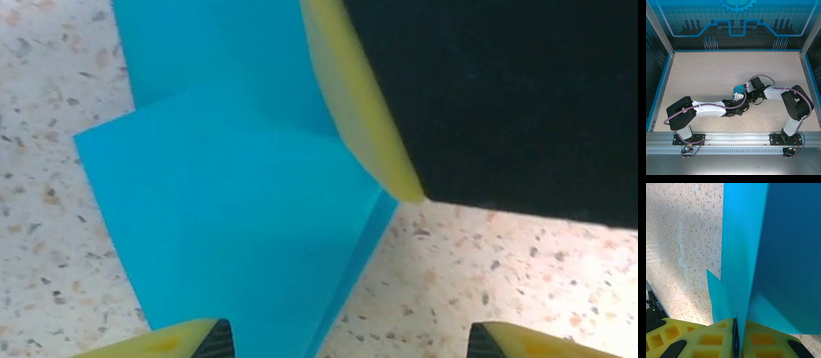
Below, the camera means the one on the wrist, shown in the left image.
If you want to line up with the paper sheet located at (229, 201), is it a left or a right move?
Should be left.
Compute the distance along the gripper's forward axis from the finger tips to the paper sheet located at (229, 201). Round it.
That'd be 0.04 meters.
